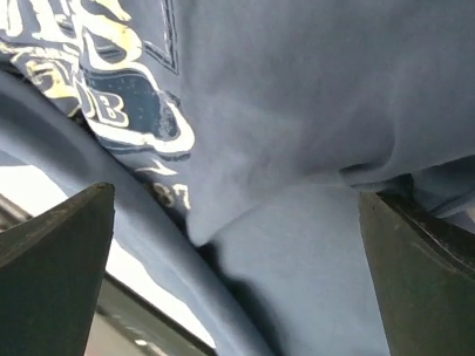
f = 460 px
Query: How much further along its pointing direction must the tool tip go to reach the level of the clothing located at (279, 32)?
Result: Something like 0.9 inches.
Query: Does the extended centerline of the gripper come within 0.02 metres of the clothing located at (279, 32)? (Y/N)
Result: N.
